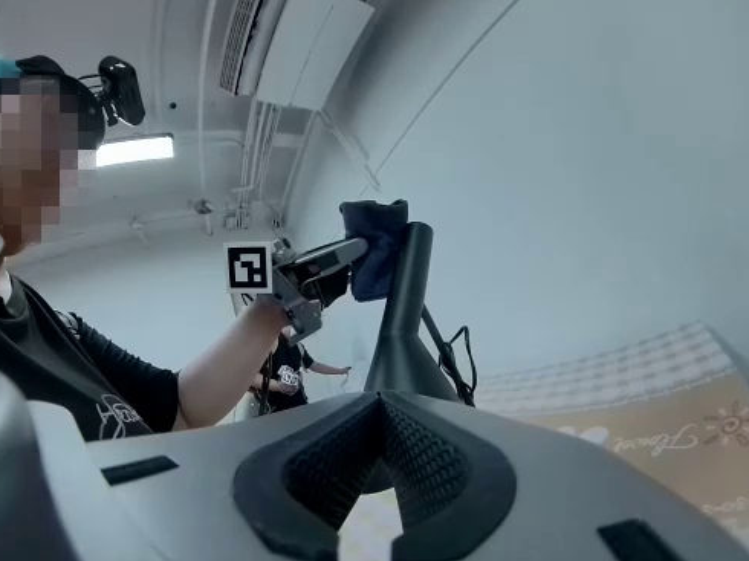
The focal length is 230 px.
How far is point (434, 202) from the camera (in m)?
1.184
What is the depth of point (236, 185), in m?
2.246
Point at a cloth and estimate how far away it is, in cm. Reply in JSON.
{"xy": [376, 222], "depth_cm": 31.6}
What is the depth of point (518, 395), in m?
0.683
